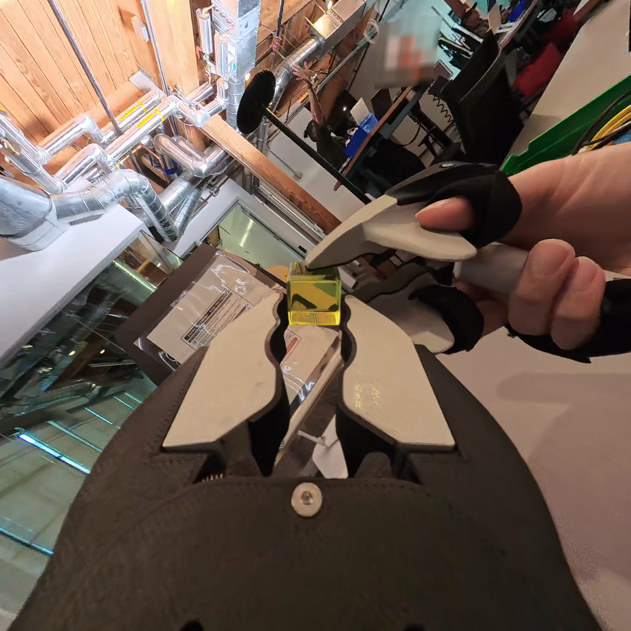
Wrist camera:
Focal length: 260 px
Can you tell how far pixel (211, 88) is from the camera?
About 2.71 m.
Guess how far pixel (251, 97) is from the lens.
About 1.71 m.
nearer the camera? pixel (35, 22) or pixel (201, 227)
Pixel (35, 22).
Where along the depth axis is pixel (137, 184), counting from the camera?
About 2.43 m.
